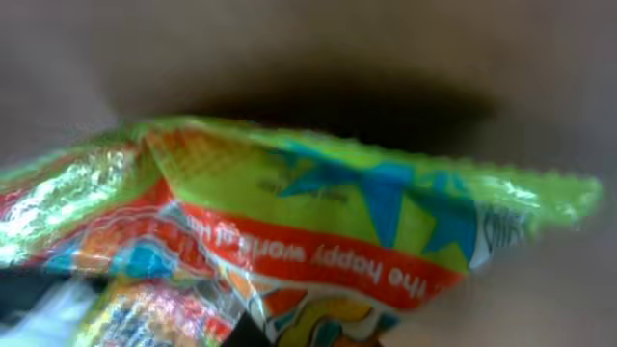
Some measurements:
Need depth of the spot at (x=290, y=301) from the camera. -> Depth: 6.7 cm.
